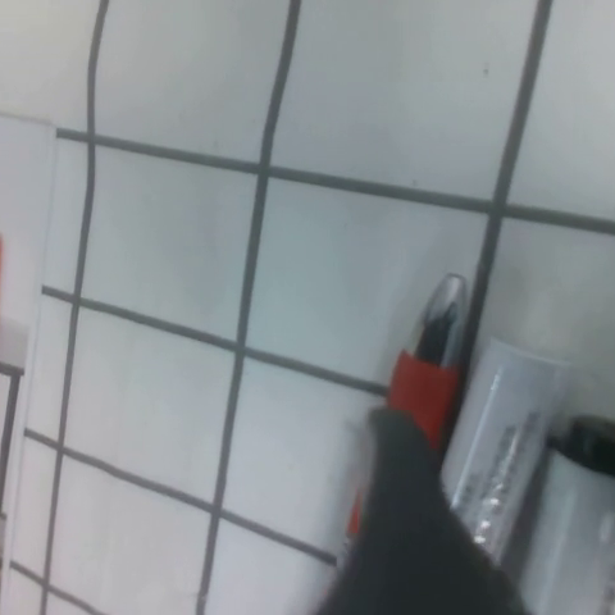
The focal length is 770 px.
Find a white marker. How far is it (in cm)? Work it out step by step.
Position in the image: (501, 423)
Edges: (462, 439), (536, 463)
Size in pixels = √((536 − 462)² + (463 − 439)²) = 78 px
True size ≈ 1.4 cm
Depth = focal length × true size / size in pixels = 770 × 1.4 / 78 = 13.8 cm
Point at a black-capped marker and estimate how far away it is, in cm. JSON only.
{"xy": [592, 513], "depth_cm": 14.2}
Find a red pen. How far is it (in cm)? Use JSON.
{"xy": [422, 372], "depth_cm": 14.6}
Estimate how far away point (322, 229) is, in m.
0.162
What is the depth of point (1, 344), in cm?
21.0
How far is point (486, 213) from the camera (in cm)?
14.5
